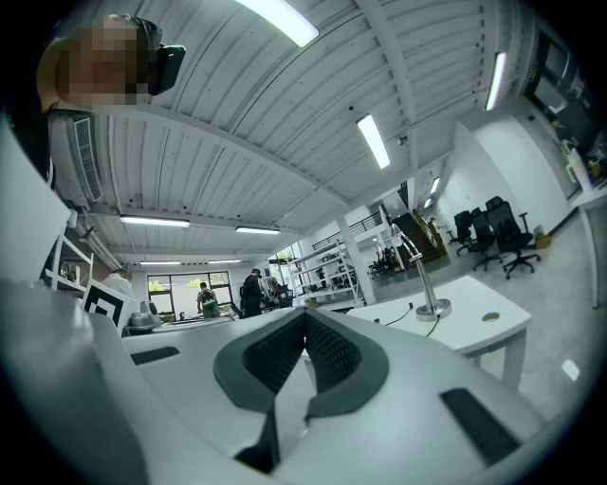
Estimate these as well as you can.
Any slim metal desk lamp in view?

Yes.

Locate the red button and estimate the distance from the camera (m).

This image doesn't seem to have a red button in it.

